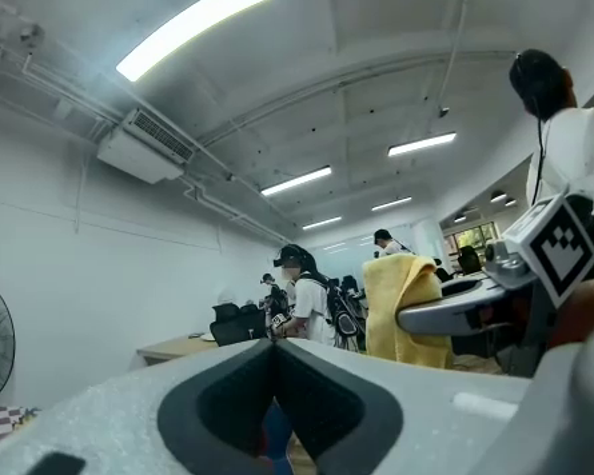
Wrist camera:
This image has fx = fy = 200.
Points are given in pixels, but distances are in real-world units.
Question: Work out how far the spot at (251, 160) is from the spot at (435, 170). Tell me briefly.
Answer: roughly 5.55 metres

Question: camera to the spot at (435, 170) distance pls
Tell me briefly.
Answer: Roughly 5.57 metres.

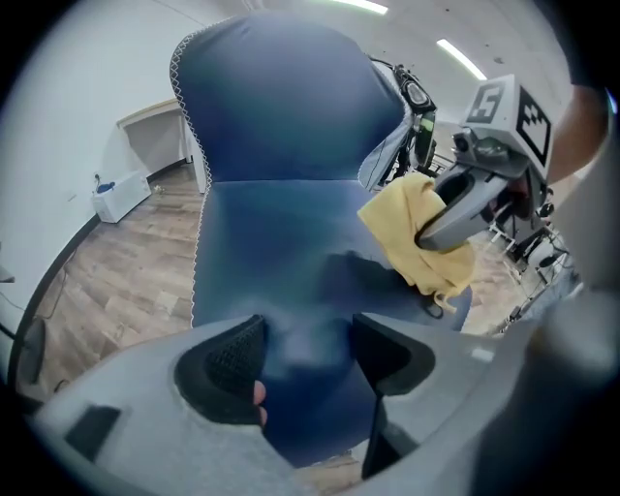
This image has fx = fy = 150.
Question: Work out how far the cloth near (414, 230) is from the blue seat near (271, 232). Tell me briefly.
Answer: roughly 0.15 metres

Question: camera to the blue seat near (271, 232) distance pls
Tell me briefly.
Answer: Roughly 0.17 metres.

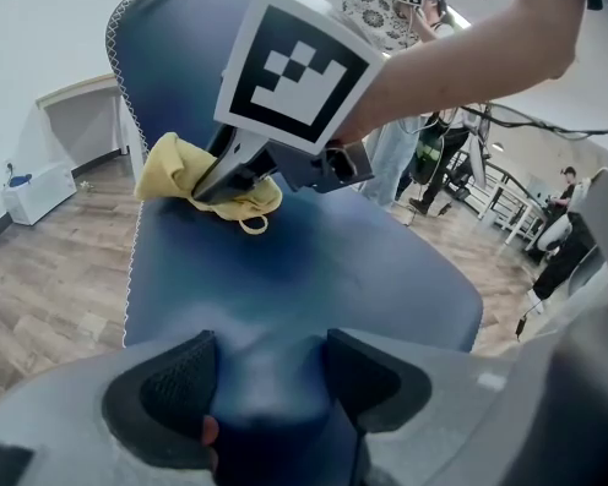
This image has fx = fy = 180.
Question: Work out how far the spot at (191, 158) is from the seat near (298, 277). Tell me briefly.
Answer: roughly 0.15 metres

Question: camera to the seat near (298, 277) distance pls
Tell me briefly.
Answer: Roughly 0.15 metres.

